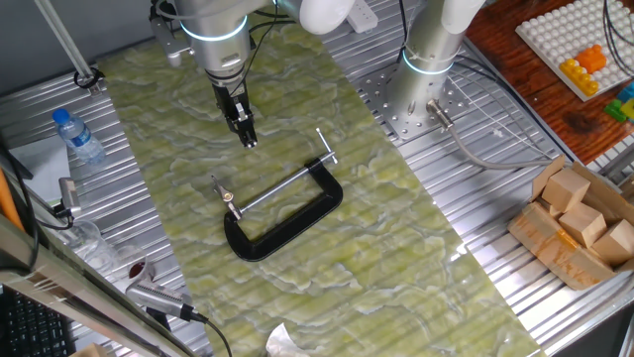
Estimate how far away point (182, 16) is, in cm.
65.5
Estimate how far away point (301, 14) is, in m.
0.627
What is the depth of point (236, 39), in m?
0.699
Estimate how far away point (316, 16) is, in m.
0.623
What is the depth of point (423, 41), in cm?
101.4
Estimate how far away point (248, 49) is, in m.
0.746
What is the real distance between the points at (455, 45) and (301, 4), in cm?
51.9
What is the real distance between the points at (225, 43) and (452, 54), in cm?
57.1
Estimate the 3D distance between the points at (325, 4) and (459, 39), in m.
0.499
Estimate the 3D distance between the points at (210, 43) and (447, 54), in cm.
57.3
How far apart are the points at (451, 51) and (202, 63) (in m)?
0.576
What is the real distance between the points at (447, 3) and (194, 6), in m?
0.511
